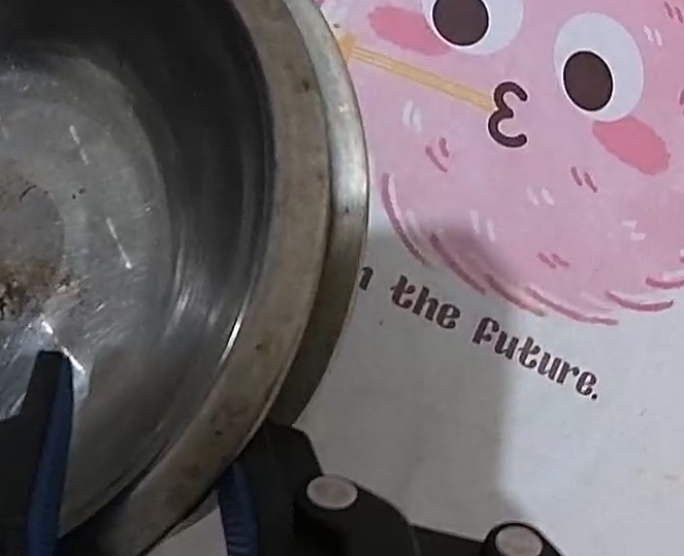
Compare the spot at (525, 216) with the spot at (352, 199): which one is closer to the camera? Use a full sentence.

Looking at the spot at (525, 216) and the spot at (352, 199), the camera sits closer to the spot at (352, 199).

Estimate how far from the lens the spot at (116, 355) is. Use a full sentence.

The estimated depth of the spot at (116, 355) from the camera is 144mm.

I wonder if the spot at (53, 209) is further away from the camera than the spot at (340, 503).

yes

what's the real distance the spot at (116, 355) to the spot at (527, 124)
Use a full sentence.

The estimated distance from the spot at (527, 124) to the spot at (116, 355) is 135mm.

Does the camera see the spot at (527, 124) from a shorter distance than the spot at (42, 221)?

no

